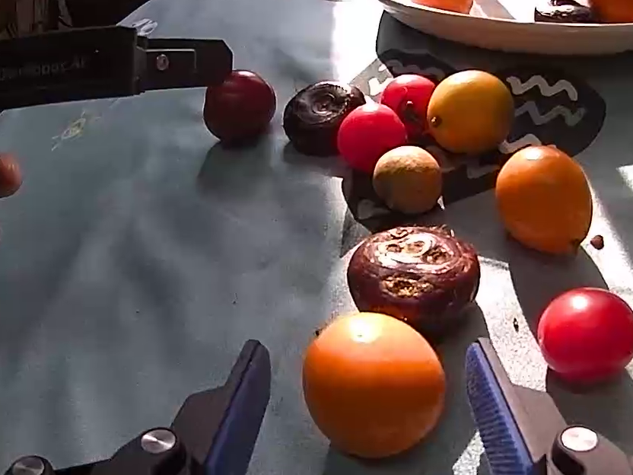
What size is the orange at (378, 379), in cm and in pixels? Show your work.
Physical span ≈ 3.6 cm
Edges: (316, 424), (429, 344)
Span in the image = √((429 − 316)² + (424 − 344)²) = 138 px
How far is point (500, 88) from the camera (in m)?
0.194
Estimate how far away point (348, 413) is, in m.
0.109
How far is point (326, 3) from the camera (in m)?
0.378
